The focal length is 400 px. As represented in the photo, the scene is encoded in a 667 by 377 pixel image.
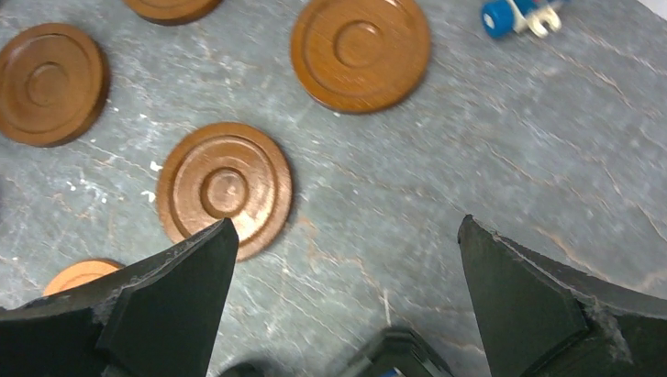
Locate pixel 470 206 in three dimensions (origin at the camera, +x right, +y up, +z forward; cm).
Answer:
(10.1, -1.3, 28.8)

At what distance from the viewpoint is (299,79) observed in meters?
0.311

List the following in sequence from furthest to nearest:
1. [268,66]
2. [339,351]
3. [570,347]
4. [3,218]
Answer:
[3,218] > [268,66] > [339,351] > [570,347]

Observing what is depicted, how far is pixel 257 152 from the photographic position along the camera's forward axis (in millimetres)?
308

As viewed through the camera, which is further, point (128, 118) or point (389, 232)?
point (128, 118)

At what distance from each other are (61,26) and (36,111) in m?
0.078

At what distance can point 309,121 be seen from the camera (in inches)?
12.43

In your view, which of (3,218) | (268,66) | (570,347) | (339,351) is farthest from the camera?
(3,218)

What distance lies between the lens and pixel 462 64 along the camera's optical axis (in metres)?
0.302

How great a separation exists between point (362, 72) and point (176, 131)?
0.161m

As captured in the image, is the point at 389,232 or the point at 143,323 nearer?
the point at 143,323

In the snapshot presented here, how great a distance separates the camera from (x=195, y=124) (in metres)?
0.331

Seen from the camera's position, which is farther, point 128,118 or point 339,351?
point 128,118

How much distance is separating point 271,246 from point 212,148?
0.296ft

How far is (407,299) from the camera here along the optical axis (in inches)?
11.28

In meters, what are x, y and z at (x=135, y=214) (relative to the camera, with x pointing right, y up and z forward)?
(-0.161, -0.021, 0.330)

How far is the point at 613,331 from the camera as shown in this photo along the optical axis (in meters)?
0.062

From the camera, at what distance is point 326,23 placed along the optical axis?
1.030 feet

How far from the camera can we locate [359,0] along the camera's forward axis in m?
0.312

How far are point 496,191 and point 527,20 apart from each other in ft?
0.409

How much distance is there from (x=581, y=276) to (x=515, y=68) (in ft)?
0.817

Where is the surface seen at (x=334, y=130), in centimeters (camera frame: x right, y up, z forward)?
(0.1, 4.5, 31.1)

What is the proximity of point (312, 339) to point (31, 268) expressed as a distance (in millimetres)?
243
